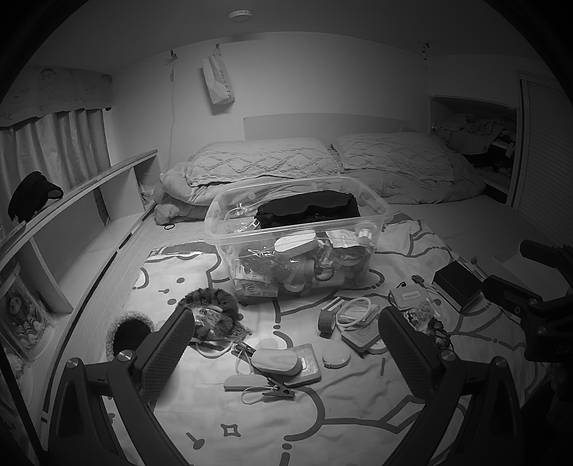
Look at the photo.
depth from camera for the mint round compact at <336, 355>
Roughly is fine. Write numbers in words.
Thirty-four centimetres
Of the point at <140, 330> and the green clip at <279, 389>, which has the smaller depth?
The green clip at <279, 389>
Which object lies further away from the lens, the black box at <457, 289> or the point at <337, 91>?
The point at <337, 91>
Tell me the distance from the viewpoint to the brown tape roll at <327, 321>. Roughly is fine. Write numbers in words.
Thirty-nine centimetres
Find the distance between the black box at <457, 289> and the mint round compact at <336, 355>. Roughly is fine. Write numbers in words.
Thirty-two centimetres
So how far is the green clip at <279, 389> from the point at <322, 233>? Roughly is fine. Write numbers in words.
Thirty-one centimetres
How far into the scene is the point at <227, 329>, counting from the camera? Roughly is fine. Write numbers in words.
Thirty-nine centimetres
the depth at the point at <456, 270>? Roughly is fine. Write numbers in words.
Forty-three centimetres
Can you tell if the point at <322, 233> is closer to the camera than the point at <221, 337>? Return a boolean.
False
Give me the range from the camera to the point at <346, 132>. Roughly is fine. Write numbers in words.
One hundred twenty-five centimetres
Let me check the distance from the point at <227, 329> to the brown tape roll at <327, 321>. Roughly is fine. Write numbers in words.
Nineteen centimetres
